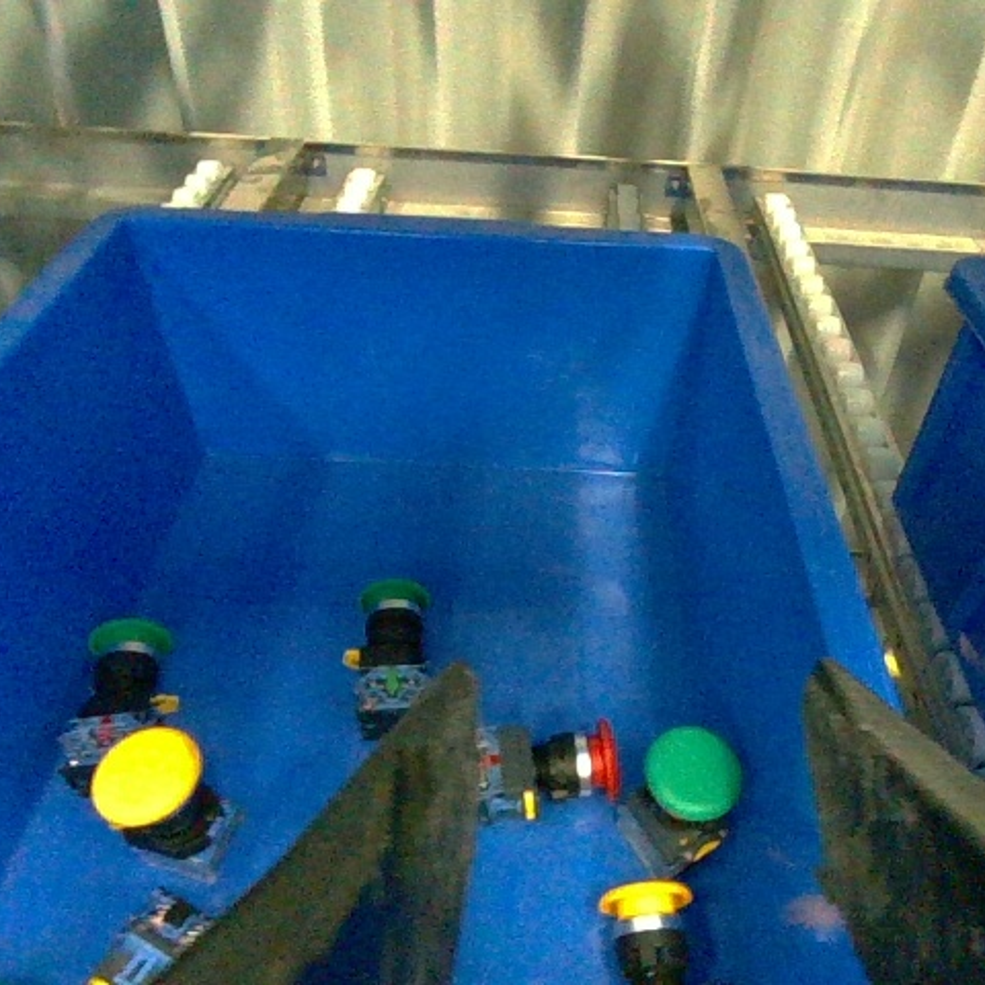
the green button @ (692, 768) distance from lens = 32.5 cm
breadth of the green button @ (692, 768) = 3.9 cm
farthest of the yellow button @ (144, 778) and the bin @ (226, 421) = the bin
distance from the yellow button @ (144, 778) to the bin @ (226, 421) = 28.2 cm
